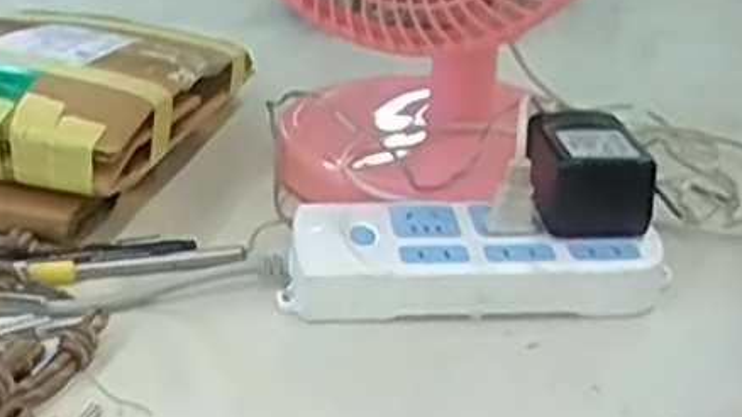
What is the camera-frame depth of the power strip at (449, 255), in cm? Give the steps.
Edges: (287, 262), (664, 262)
Physical size parallel to the image plane ≈ 19.5 cm
Size in the image = 664 - 287 = 377 px
Focal length ≈ 1050 px
Depth = focal length * physical size / size in the image = 1050 * 19.5 / 377 = 54.3 cm
